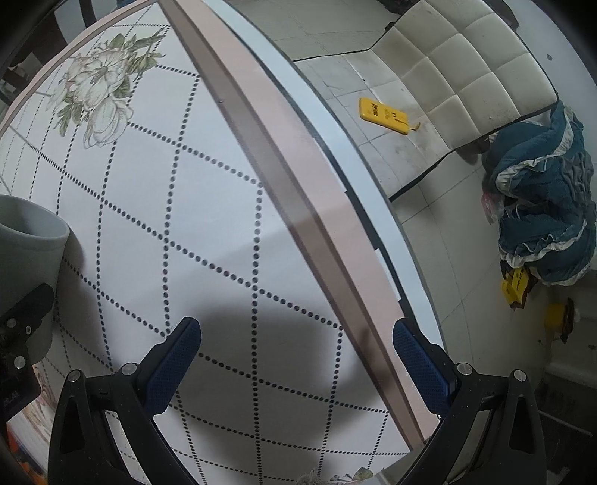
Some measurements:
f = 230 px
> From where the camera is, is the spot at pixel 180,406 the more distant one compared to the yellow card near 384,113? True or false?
False.
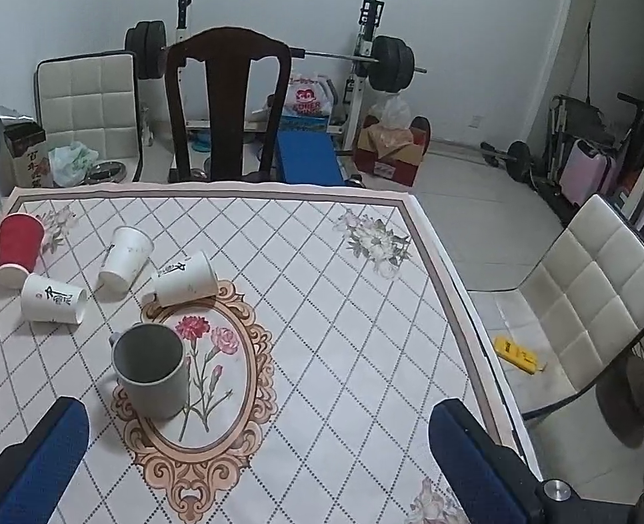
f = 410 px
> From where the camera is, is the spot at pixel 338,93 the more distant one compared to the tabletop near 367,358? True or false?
True.
